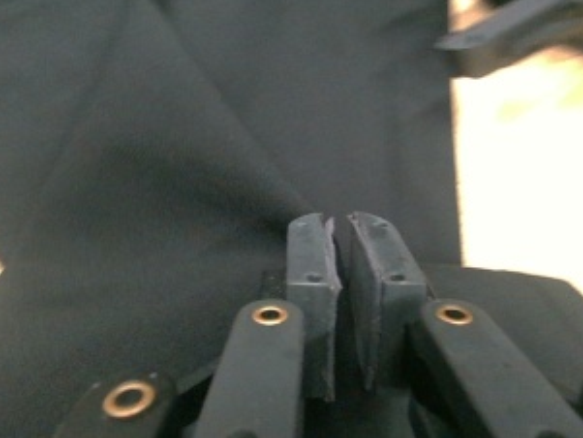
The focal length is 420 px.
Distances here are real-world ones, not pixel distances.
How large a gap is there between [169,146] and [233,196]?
32 mm

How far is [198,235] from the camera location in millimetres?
138

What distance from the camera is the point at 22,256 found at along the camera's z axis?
121 mm

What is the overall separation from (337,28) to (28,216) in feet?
0.506

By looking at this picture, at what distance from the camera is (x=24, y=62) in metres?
0.171

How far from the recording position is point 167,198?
14.3cm

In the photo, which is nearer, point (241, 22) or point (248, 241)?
point (248, 241)

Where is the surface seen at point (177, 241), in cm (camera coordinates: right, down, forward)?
(-3.7, 0.7, 13.5)

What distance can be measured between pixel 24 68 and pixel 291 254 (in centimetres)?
15.2

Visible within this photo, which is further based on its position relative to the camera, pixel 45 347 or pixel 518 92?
pixel 518 92

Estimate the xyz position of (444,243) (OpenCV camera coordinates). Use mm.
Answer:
(58, 9, 158)

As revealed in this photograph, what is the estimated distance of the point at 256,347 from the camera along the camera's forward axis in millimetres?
63

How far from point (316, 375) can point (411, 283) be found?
0.082ft

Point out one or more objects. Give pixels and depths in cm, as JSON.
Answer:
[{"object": "trouser fabric", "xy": [177, 187], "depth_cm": 14.6}]

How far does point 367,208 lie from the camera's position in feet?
0.534

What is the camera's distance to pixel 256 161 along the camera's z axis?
15.5 centimetres

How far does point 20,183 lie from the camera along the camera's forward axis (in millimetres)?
140

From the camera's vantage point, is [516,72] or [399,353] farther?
[516,72]
